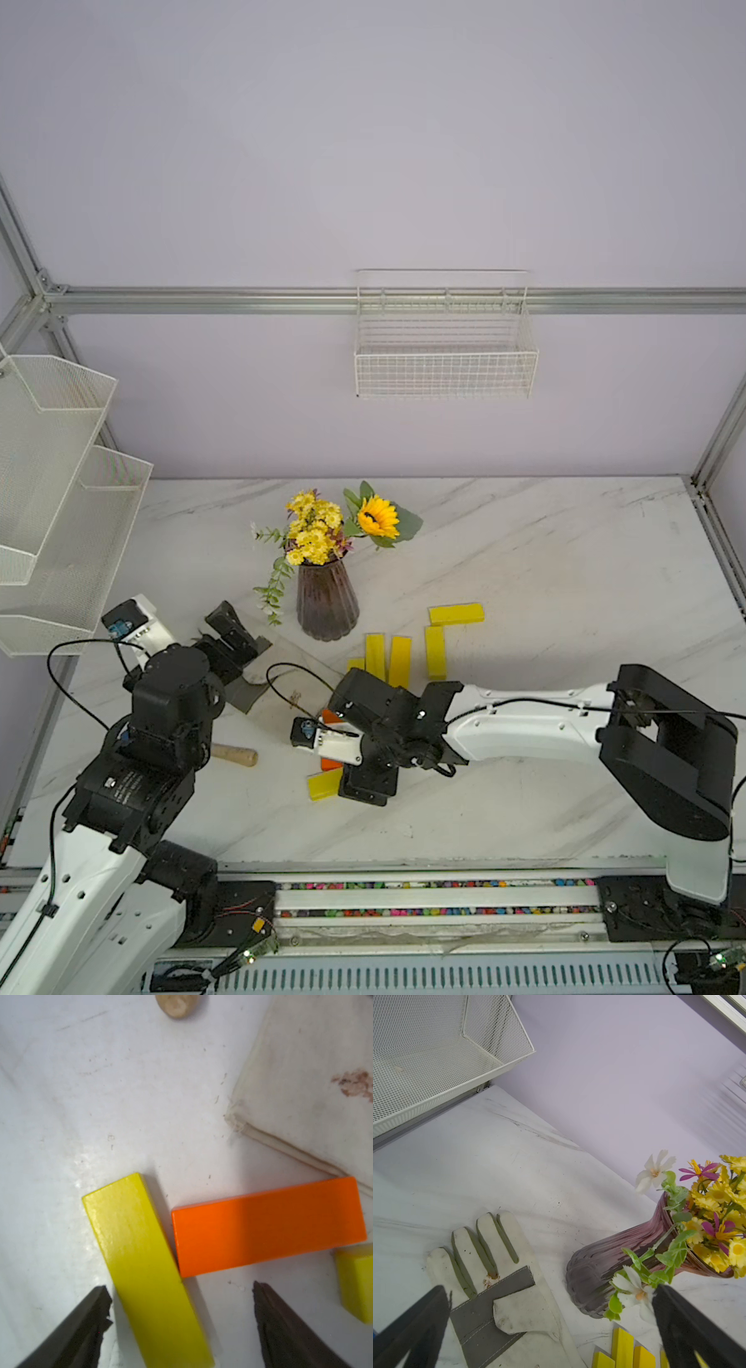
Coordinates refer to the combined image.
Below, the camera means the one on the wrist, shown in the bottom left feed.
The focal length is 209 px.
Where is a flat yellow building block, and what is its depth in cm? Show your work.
Pixel: (142, 1263)
Opposite edges: (117, 1292), (177, 1268)
Size in pixels = √((177 - 117)² + (1292 - 1268)²) = 65 px
Actual size ≈ 2.9 cm
Depth = focal length × actual size / size in pixels = 209 × 2.9 / 65 = 9.3 cm
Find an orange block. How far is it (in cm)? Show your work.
Pixel: (268, 1224)
Opposite edges: (175, 1243), (361, 1206)
Size in pixels = √((361 - 175)² + (1243 - 1206)²) = 190 px
Actual size ≈ 9.0 cm
Depth = focal length × actual size / size in pixels = 209 × 9.0 / 190 = 9.9 cm
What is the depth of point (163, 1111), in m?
0.113
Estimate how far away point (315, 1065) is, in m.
0.115
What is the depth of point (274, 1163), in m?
0.113
